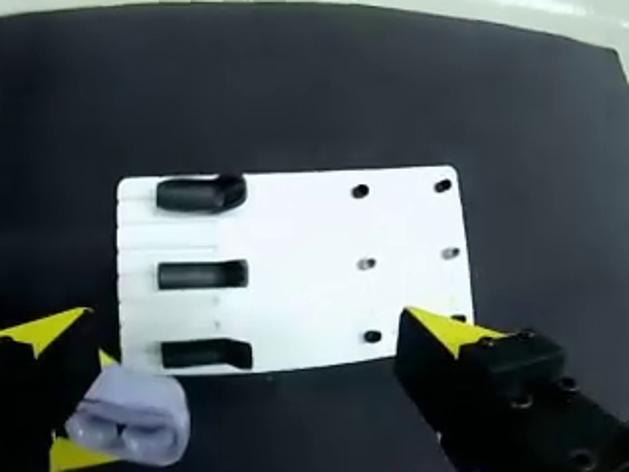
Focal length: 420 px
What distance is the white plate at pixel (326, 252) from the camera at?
Approx. 0.338 meters

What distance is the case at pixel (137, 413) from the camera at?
Approx. 0.139 meters

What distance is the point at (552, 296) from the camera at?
Approx. 0.385 meters

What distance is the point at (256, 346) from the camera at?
Approx. 0.317 meters

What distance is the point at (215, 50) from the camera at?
Approx. 0.347 meters

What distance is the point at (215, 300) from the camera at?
Approx. 0.315 meters

